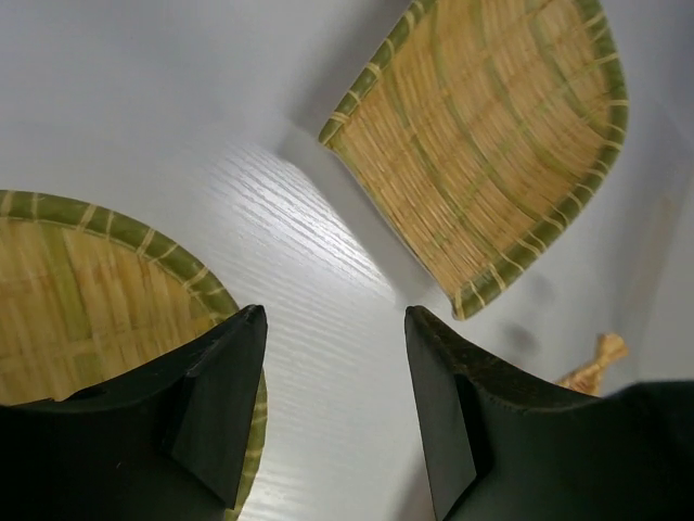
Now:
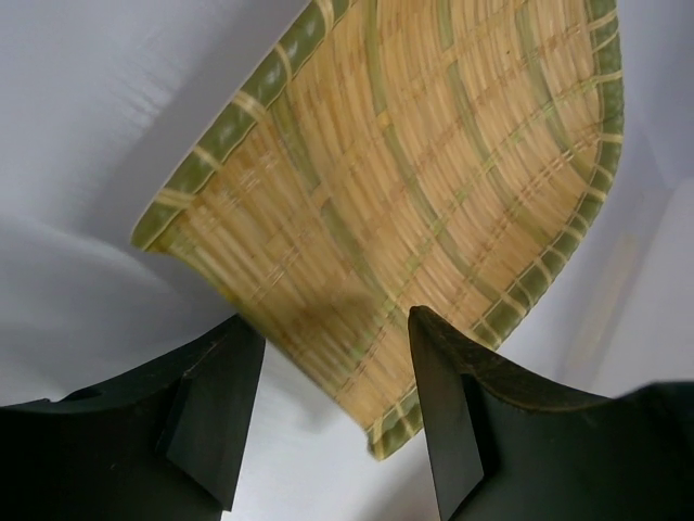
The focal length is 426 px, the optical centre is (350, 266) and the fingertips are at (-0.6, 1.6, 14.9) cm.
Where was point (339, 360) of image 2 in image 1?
[429, 240]
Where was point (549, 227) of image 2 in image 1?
[576, 170]
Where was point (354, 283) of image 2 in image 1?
[434, 192]
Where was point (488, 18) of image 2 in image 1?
[509, 28]
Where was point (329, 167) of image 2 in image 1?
[414, 115]
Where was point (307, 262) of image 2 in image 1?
[405, 171]
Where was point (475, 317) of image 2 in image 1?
[523, 230]
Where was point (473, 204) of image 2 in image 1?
[513, 155]
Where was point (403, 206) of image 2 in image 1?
[462, 150]
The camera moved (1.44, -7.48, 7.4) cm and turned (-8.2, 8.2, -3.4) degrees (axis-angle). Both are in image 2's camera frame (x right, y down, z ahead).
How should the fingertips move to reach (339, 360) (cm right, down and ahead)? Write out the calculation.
In image 1: (429, 240)
Lens distortion: small
Corrected for the turn = (429, 240) rotated by (8.2, -8.2, 3.4) degrees = (371, 182)
Shift in y = 182 - 360 = -178 px
Pixels from centre = 182 - 266 = -84 px
Depth = (focal length · move down - pixels from centre · move ahead) / shift = (426 · (-7.48) - (-84) · 7.4) / (-178) = (-3186.48 - (-621.6)) / (-178) = -2564.88 / (-178) = 14.4 cm
Right of the camera = (x - centre x) · depth / focal length = (339 - 350) · 14.4 / 426 = -0.4 cm
Down from the camera = (y - centre y) · depth / focal length = (360 - 266) · 14.4 / 426 = 3.2 cm
Offset = (right, down, depth) - fingertips = (-0.4, 3.2, 14.4) - (-0.6, 1.6, 14.9) = (0.2, 1.6, -0.5) cm
Is that point where the fingertips would close? yes
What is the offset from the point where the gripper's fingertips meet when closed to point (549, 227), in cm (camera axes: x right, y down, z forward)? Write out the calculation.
In image 1: (576, 170)
Lens distortion: small
Corrected for the turn = (576, 170) rotated by (8.2, -8.2, 3.4) degrees = (517, 124)
Shift in y = 124 - 227 = -103 px
Pixels from centre = 124 - 266 = -142 px
Depth = (focal length · move down - pixels from centre · move ahead) / shift = (426 · (-7.48) - (-142) · 7.4) / (-103) = (-3186.48 - (-1050.8)) / (-103) = -2135.68 / (-103) = 20.7 cm
Right of the camera = (x - centre x) · depth / focal length = (549 - 350) · 20.7 / 426 = 9.7 cm
Down from the camera = (y - centre y) · depth / focal length = (227 - 266) · 20.7 / 426 = -1.9 cm
Offset = (right, down, depth) - fingertips = (9.7, -1.9, 20.7) - (-0.6, 1.6, 14.9) = (10.3, -3.5, 5.8) cm
Is that point where the fingertips would close? no
